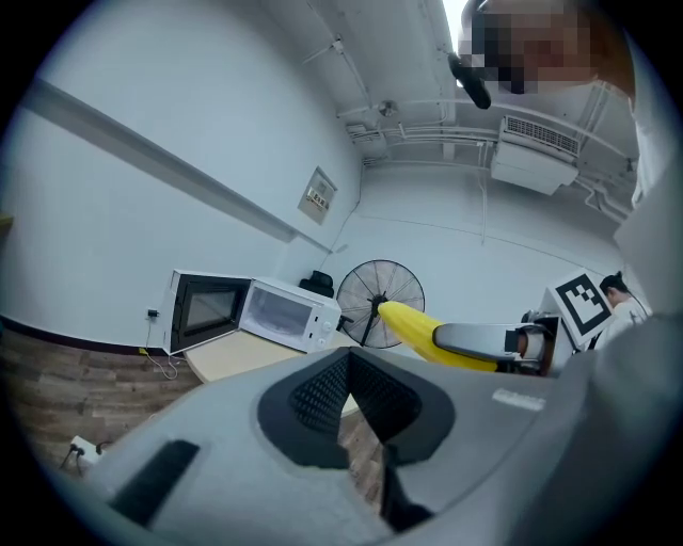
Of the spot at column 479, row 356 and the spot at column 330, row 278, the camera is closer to the spot at column 479, row 356.
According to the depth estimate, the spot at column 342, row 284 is 1.4 m from the camera.
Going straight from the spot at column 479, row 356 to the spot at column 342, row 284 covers 1.3 m.
